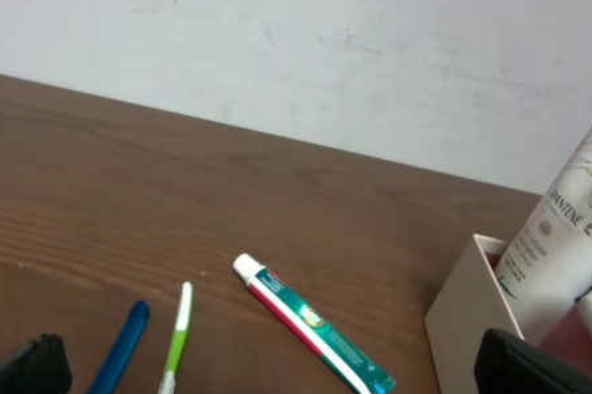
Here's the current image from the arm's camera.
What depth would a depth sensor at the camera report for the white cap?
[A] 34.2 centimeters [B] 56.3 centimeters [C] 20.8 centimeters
[A] 34.2 centimeters
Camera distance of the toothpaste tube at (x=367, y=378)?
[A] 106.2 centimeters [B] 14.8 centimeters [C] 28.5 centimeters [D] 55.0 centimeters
[C] 28.5 centimeters
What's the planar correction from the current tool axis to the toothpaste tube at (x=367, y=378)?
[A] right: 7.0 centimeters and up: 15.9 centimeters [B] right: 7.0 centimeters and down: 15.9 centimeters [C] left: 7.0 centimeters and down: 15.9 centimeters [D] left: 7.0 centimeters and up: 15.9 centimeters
[B] right: 7.0 centimeters and down: 15.9 centimeters
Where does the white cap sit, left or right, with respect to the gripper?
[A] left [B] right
[A] left
